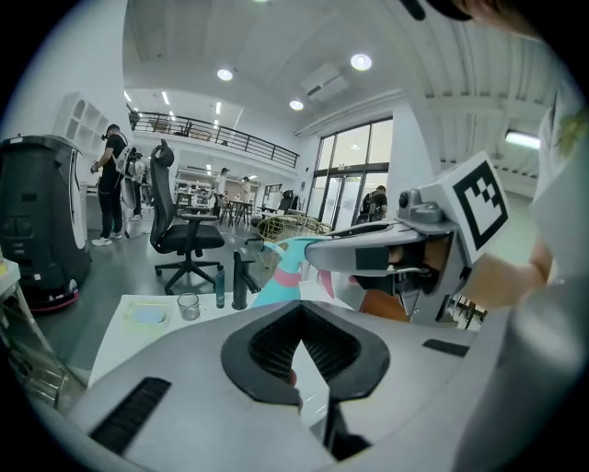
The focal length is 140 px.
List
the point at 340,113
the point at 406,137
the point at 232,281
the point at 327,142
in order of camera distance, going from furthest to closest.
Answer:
the point at 327,142 > the point at 340,113 > the point at 406,137 > the point at 232,281

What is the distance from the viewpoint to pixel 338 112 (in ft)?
12.124

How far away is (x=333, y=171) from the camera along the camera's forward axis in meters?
4.846

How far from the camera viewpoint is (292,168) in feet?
19.307

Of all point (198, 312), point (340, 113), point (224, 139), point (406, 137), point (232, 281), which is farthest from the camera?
point (224, 139)

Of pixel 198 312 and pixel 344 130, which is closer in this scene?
pixel 198 312

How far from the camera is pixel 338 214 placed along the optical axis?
190.34 inches

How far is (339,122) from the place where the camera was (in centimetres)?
414.8

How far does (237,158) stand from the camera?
4.645 metres

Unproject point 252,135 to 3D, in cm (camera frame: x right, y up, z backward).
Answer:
(-180.6, 403.5, -477.2)

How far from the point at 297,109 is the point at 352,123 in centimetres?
204.2

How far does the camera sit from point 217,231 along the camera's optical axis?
1126mm

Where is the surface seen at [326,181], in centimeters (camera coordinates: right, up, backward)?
(111.7, 208.1, -512.3)

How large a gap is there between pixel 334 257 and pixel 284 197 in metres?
2.497

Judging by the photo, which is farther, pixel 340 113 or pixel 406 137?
pixel 340 113

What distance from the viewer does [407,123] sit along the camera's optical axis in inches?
97.28

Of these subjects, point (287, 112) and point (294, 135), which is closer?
point (287, 112)

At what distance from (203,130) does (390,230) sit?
6628mm

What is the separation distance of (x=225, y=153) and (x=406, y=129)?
5.779 m

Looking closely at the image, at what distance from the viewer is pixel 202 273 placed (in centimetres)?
102.0

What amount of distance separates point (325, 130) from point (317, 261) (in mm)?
6319

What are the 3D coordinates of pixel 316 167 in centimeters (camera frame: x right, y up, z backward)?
(78.0, 281.3, -542.6)

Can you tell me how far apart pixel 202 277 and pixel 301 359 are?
1095mm
